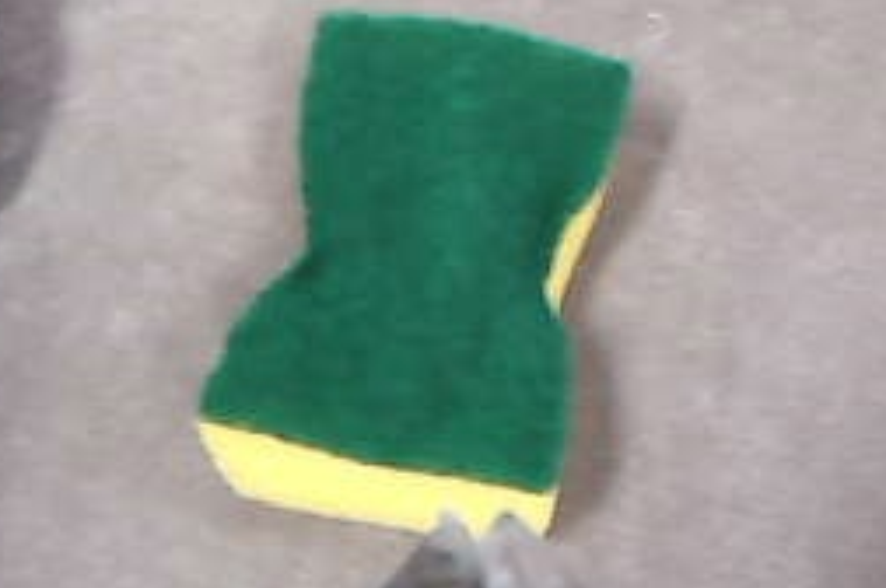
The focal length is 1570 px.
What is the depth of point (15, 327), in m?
0.335
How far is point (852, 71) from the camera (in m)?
0.371
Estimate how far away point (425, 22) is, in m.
0.330
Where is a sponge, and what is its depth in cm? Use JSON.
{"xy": [393, 386], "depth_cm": 29.0}
